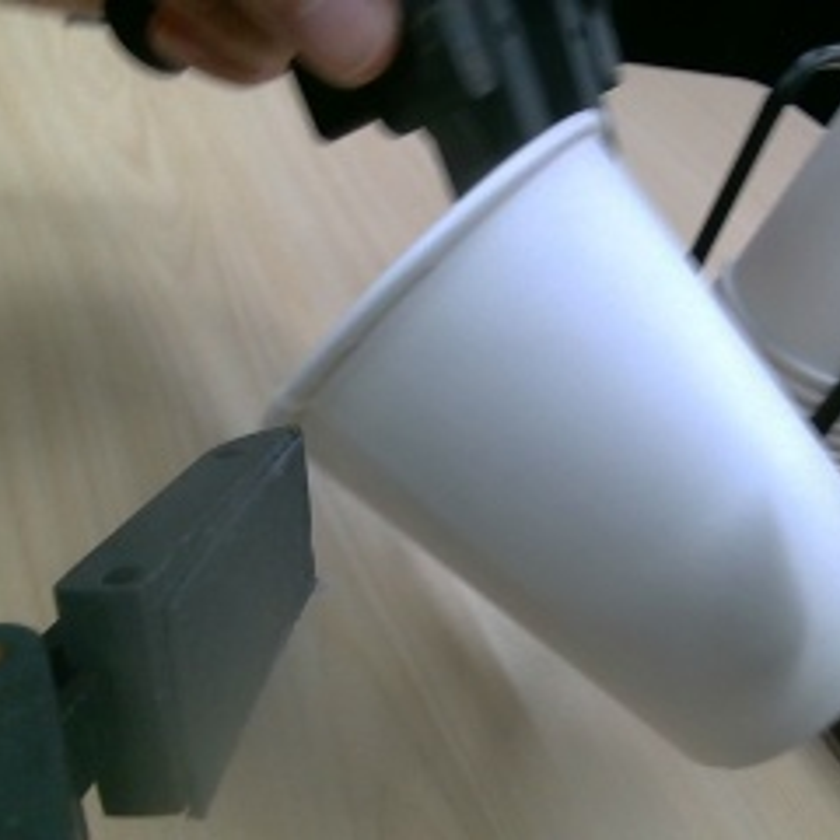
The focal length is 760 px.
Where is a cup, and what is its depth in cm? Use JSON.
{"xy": [537, 397], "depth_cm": 9.8}
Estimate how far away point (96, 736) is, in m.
0.06
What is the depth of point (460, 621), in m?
0.20
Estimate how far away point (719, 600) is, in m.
0.09
